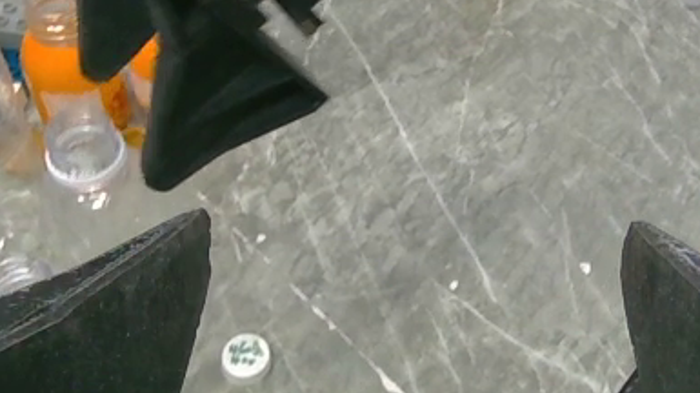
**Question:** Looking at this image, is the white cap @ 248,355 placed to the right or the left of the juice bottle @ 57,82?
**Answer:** right

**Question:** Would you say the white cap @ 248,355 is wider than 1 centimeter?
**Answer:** yes

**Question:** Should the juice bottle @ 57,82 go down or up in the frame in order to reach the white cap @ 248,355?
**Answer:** down

